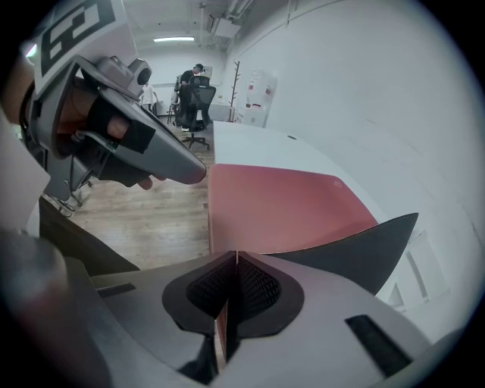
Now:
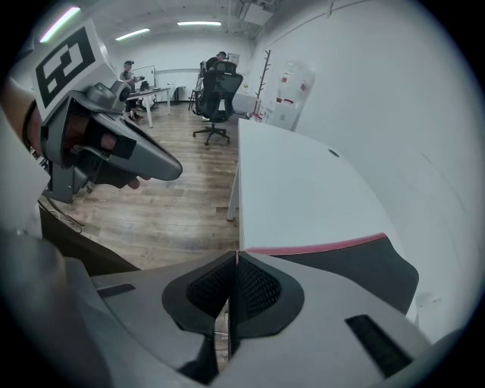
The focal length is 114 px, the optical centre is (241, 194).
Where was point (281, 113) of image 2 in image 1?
[251, 116]
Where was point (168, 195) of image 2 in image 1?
[158, 198]
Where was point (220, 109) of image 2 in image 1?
[198, 119]
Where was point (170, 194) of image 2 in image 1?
[159, 197]
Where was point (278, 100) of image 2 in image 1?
[247, 105]
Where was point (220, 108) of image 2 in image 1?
[197, 118]
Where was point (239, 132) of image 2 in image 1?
[214, 128]
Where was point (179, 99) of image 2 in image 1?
[158, 114]
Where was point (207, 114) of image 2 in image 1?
[186, 124]
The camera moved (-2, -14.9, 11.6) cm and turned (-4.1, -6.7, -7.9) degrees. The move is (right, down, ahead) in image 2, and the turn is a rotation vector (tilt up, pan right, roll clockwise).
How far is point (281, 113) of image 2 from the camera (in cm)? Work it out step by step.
In image 1: (251, 116)
Lens distortion: too large to triangulate
Estimated depth ≈ 100.6 cm
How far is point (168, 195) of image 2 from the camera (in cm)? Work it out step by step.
In image 1: (158, 198)
Lens distortion: too large to triangulate
Estimated depth ≈ 100.6 cm
